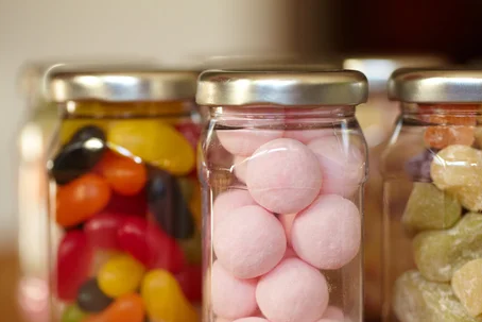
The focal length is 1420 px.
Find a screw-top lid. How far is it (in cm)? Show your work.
Location: (281, 87)
Edge pixels: (196, 91), (366, 87)
Size in pixels = sqrt((366 - 196)**2 + (91 - 87)**2) = 170 px
Actual size ~ 4.6 cm
Depth = focal length * actual size / size in pixels = 1420 * 4.6 / 170 = 38.4 cm
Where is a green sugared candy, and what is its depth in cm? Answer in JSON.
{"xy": [468, 243], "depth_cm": 40.2}
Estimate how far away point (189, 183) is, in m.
0.43
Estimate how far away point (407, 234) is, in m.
0.42
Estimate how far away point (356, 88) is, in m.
0.39
